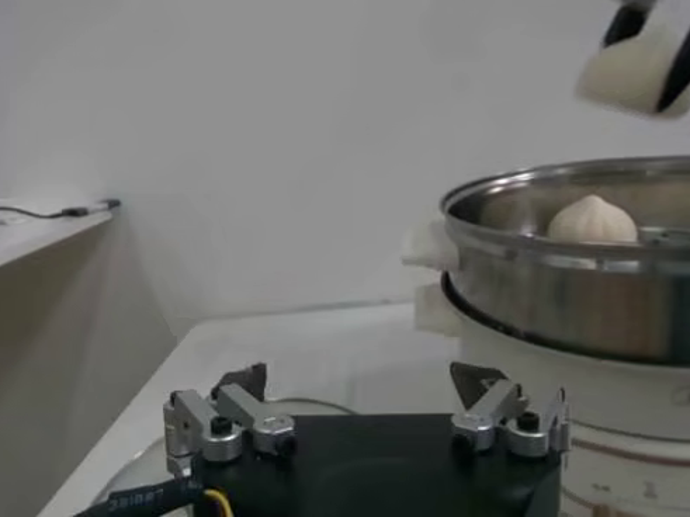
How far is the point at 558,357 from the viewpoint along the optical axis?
29.4cm

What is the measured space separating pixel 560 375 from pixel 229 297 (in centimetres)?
58.1

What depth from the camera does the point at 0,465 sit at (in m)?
0.93

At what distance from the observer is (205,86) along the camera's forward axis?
26.65 inches

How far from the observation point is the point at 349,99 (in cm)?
66.5

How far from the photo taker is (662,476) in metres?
0.29

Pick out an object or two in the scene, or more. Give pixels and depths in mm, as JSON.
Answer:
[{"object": "steamer", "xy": [627, 290], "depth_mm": 257}]

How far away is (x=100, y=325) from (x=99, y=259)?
0.409ft

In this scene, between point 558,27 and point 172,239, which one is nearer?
point 558,27

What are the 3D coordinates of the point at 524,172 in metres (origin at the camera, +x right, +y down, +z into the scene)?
(0.186, -0.089, 0.482)

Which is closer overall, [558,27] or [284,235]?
[558,27]

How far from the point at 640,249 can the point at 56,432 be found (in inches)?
40.47

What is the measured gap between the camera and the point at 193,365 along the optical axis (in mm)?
634

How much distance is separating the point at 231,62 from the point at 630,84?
525mm

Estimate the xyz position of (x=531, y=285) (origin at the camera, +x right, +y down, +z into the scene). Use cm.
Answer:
(11.8, 1.7, 29.4)

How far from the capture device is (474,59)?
63.1cm

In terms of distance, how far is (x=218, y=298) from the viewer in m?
0.78
